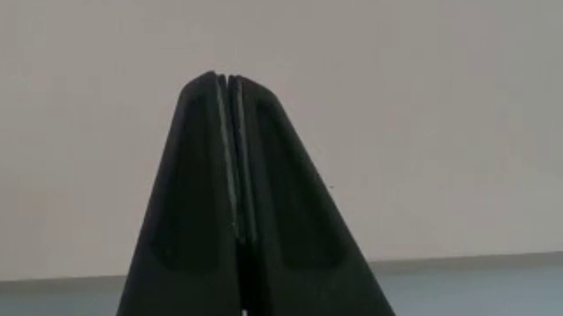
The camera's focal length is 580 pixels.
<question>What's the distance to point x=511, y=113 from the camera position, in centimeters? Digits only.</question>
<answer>42</answer>
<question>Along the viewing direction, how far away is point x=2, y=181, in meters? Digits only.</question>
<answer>0.35</answer>
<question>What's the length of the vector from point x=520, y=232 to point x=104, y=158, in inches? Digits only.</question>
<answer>10</answer>
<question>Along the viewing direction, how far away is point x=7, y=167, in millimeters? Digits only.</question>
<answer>359</answer>
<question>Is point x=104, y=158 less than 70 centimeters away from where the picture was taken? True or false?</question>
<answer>True</answer>
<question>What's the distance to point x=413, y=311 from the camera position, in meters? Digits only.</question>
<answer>0.41</answer>
